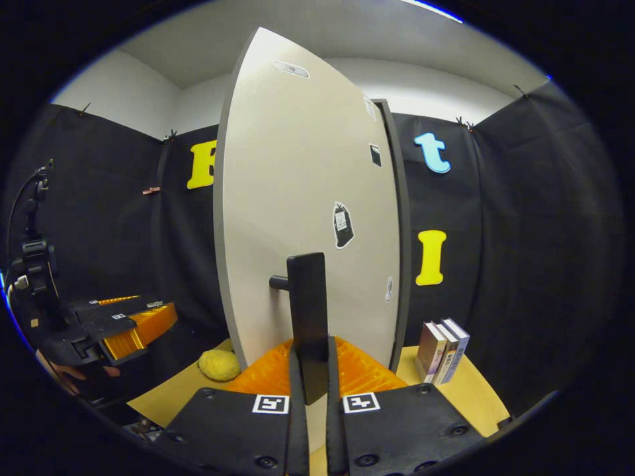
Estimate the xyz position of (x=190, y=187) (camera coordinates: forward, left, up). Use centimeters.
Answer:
(49.6, 35.0, 16.2)

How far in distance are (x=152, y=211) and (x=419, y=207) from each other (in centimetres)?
79.7

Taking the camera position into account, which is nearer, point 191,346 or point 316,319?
point 316,319

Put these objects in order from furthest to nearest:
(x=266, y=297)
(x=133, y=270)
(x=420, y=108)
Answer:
(x=420, y=108), (x=133, y=270), (x=266, y=297)

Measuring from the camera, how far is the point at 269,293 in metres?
0.122

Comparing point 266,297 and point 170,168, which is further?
point 170,168

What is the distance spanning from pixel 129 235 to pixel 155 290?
18.6cm

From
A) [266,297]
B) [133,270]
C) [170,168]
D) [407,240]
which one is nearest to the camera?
[266,297]

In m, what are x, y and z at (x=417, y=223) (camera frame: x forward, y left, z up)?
(0.577, -0.295, 0.051)

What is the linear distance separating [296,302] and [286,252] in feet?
0.120

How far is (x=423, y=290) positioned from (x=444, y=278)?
0.286 ft

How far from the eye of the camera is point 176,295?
0.502m

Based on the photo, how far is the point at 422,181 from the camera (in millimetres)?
571

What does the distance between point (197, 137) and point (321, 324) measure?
0.646 metres

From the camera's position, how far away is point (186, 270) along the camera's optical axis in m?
0.509

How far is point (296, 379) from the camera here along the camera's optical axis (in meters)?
0.082

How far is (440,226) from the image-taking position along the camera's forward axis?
0.573 meters

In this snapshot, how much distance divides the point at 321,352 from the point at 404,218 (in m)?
0.175

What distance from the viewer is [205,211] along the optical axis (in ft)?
1.708

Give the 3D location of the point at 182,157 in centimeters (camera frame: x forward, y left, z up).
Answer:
(48.2, 39.0, 26.9)

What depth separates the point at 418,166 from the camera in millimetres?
568

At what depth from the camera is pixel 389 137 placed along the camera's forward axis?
0.216 m

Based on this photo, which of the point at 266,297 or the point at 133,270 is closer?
the point at 266,297
